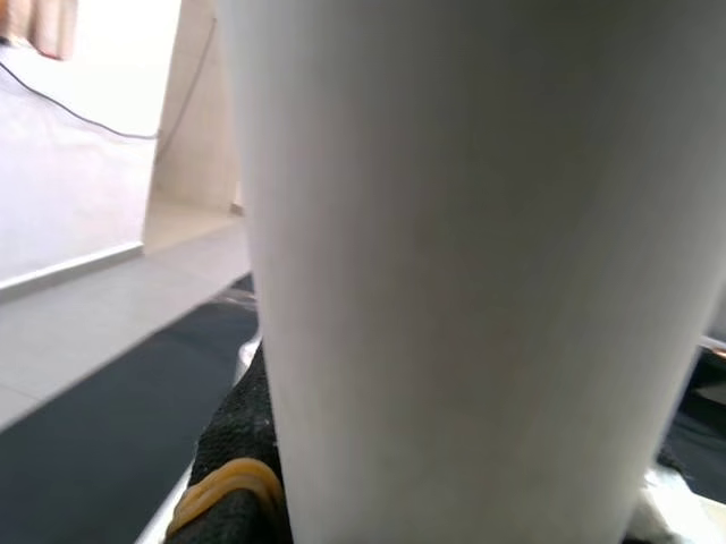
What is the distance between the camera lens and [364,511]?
2.66 inches

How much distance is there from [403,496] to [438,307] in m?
0.029

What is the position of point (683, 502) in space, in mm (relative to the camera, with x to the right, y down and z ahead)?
(51, 38, 73)

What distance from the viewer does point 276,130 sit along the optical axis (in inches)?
2.26

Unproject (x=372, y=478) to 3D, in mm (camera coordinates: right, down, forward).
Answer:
(1, 30, 65)

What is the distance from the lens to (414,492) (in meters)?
0.064

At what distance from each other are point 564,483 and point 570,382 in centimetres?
1.6

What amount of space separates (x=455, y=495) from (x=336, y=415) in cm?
2.0

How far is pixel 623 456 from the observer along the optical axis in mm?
65

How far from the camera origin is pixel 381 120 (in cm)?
5.4

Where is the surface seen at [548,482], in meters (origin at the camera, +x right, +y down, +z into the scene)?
(0.026, 0.030, 0.063)

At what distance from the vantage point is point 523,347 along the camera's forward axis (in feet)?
0.190

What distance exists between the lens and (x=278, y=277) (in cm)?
6.2

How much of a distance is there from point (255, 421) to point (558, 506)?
1.89 inches

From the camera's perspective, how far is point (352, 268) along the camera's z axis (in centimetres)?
5.8

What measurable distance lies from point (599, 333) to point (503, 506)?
0.091ft

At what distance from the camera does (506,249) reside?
0.183 ft
